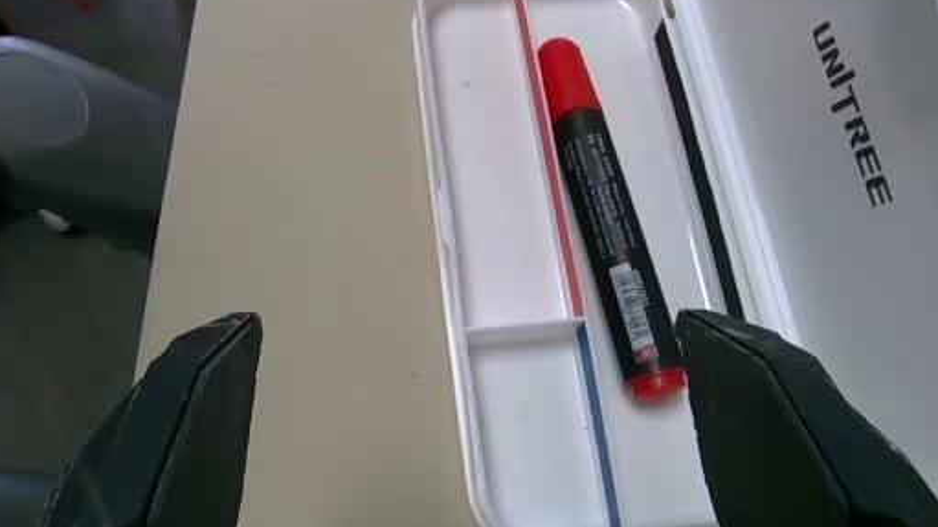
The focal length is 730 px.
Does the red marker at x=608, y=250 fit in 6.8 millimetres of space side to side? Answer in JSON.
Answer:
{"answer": false}
